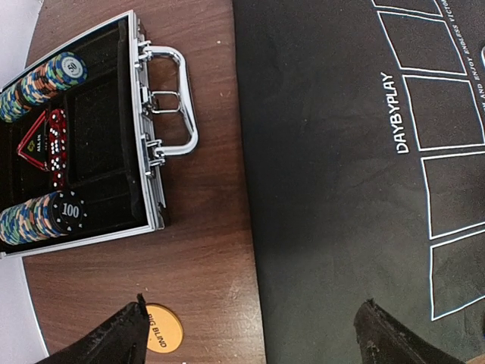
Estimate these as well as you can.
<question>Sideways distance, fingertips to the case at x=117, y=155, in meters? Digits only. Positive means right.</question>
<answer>-0.116</answer>
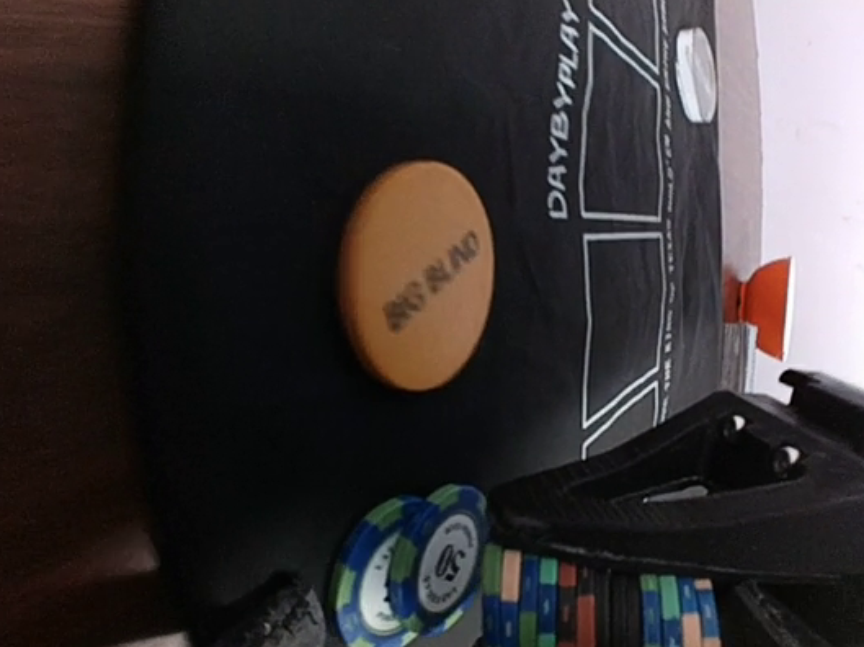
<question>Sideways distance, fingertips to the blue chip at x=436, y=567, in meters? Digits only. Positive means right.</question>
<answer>-0.019</answer>
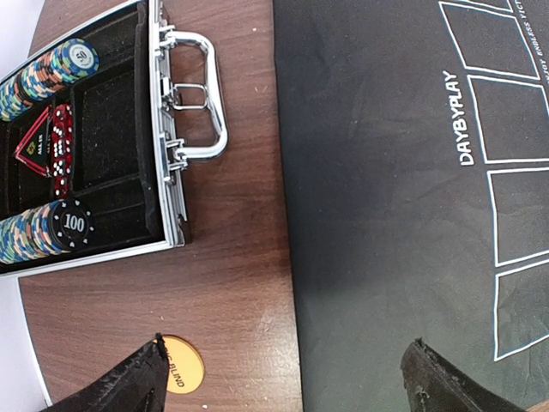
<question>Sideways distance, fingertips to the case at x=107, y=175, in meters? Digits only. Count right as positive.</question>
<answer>-0.133</answer>
